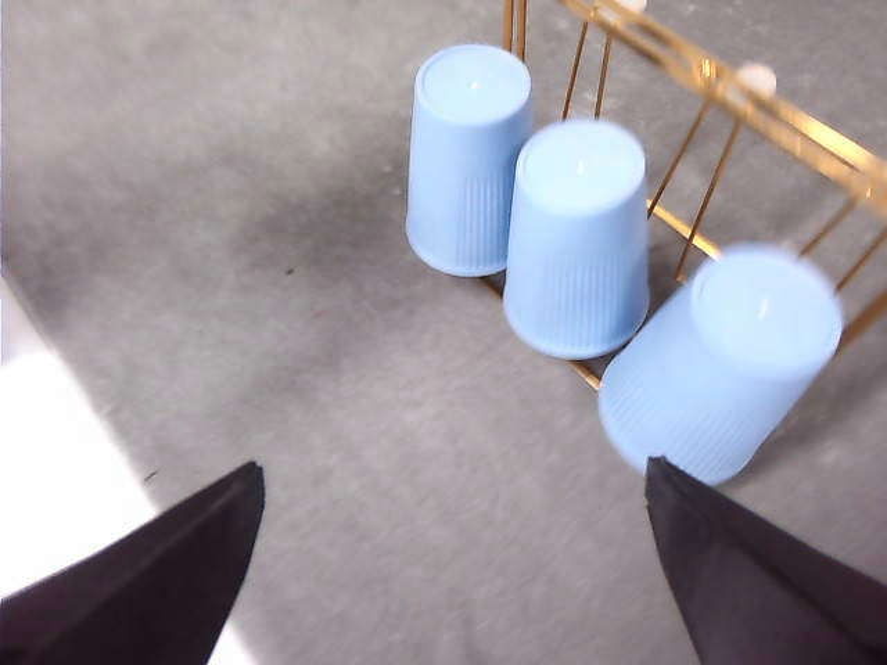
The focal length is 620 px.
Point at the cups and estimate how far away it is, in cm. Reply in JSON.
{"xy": [469, 137], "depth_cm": 29.6}
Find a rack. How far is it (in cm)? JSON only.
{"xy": [778, 118], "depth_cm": 26.6}
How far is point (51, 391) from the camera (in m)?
0.409
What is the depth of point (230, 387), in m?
0.401
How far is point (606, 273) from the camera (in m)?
0.295
